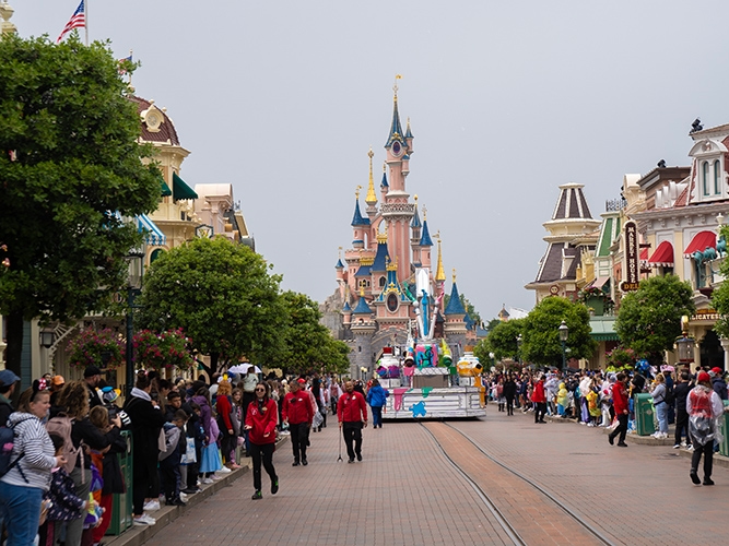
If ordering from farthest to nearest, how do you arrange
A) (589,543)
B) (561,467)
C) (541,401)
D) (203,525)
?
(541,401) → (561,467) → (203,525) → (589,543)

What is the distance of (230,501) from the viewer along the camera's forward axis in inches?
654

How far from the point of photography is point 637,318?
4625 cm

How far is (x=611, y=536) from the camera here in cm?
1208

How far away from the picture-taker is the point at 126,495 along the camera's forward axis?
12.7 m

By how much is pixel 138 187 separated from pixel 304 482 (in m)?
6.01

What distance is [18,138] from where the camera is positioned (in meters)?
15.4

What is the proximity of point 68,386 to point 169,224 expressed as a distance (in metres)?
43.1

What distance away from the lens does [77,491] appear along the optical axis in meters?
10.3

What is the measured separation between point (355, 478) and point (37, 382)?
246 inches

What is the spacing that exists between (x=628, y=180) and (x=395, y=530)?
52.2 metres

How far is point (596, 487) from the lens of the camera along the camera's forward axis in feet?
56.7

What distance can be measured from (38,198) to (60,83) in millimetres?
1960

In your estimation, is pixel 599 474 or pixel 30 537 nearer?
pixel 30 537

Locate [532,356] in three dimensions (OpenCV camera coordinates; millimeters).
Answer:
(9414, 4677, 68618)

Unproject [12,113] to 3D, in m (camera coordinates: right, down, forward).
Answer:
(-4.42, -2.01, 15.37)

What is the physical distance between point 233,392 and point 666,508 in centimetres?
865

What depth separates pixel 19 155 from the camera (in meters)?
15.8

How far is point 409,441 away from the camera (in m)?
30.9

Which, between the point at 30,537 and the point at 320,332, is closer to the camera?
the point at 30,537

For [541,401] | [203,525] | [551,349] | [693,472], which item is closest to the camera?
[203,525]

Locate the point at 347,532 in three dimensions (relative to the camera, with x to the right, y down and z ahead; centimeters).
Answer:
(-19, 276, 1305)

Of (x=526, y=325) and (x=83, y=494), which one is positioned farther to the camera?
(x=526, y=325)
